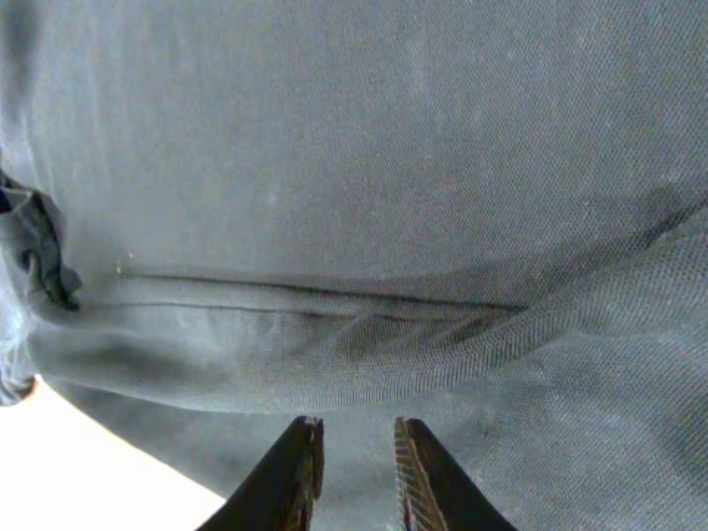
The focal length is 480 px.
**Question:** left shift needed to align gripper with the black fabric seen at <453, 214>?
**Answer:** no

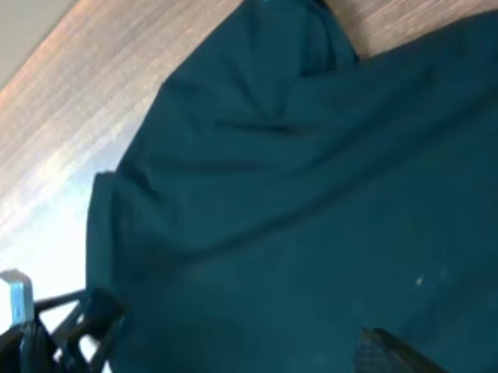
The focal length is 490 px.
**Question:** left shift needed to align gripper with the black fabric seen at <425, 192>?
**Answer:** no

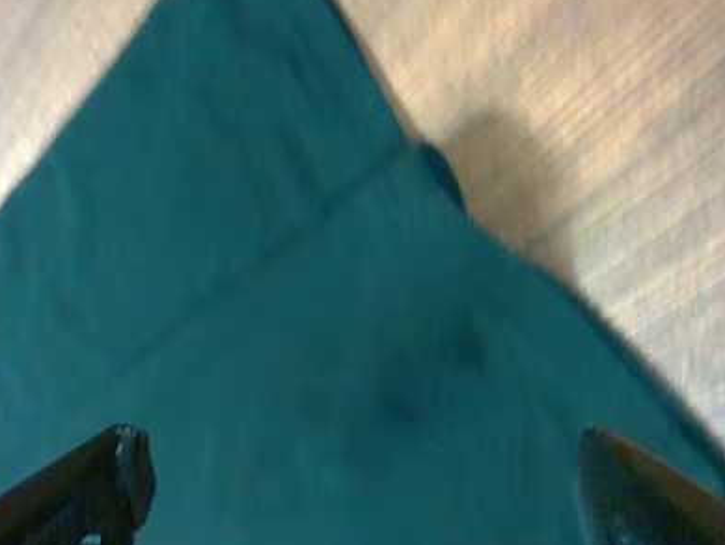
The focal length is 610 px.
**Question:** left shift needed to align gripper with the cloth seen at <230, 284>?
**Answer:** yes

